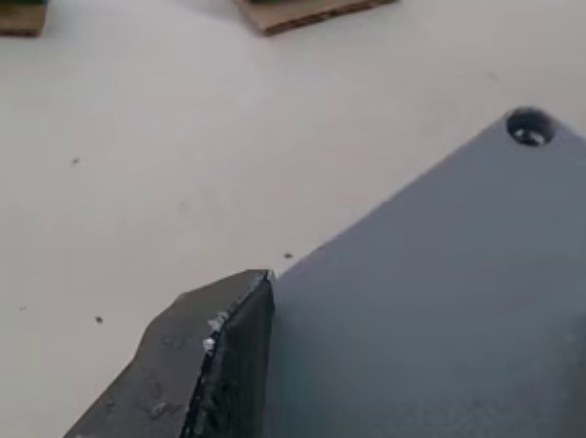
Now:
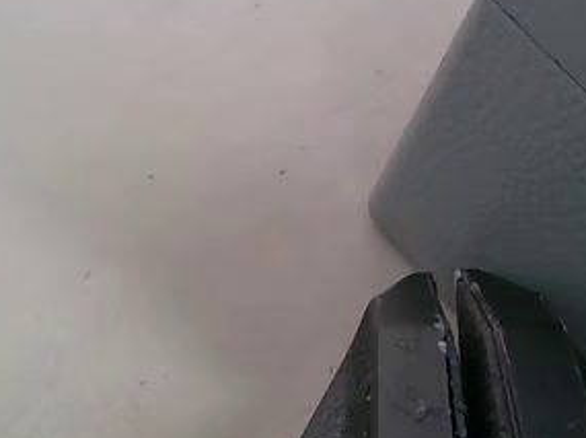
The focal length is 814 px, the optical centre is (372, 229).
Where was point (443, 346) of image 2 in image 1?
on the gripper
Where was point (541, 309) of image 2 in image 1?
on the gripper
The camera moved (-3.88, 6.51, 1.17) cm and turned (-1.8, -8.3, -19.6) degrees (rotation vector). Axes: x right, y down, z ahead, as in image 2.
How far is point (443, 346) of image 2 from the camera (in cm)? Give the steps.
Match in image 1: it moves with the camera, so can't triangulate
Estimated depth: about 7.4 cm
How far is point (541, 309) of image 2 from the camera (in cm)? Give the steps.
Match in image 1: it moves with the camera, so can't triangulate
Estimated depth: about 8.2 cm
